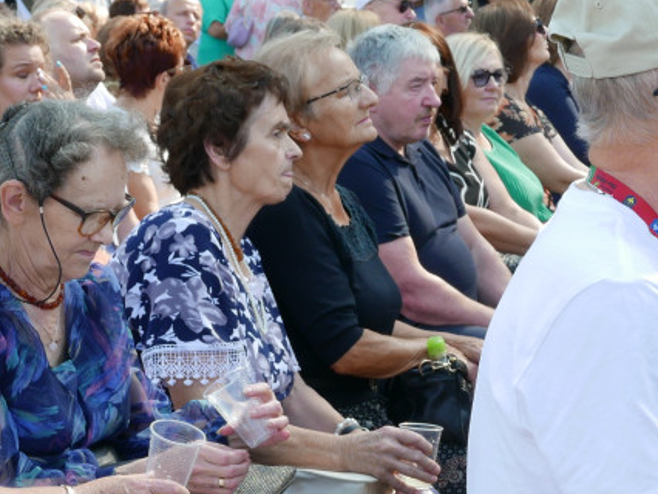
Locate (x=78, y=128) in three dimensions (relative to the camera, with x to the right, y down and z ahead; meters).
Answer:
(-0.48, -0.23, 3.08)

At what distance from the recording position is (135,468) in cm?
282

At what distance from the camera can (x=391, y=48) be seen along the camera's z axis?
4.94 meters

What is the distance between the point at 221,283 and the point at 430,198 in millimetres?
1640

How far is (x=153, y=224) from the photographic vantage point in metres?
3.45

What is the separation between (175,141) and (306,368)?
0.68m

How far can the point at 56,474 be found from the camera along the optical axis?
2920mm

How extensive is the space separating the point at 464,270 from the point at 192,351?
1752mm

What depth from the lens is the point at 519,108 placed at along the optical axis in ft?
22.7

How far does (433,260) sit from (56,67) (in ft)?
5.88

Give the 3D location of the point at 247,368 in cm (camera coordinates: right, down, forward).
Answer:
(-16, 24, 317)

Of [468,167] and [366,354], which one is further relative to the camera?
[468,167]

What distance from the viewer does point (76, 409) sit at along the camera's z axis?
304 centimetres

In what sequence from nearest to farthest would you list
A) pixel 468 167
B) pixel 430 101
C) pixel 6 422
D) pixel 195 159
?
pixel 6 422
pixel 195 159
pixel 430 101
pixel 468 167

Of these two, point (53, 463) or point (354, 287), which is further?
point (354, 287)

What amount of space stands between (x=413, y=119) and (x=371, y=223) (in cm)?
57

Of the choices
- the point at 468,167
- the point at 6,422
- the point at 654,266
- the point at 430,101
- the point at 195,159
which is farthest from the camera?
the point at 468,167

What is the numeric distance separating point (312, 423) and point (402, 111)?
1472mm

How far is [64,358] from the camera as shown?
307cm

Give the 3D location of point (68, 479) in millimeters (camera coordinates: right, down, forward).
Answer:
(-475, 425, 2918)

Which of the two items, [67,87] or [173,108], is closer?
[173,108]

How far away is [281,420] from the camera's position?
10.2ft

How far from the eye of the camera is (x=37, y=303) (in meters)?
3.05
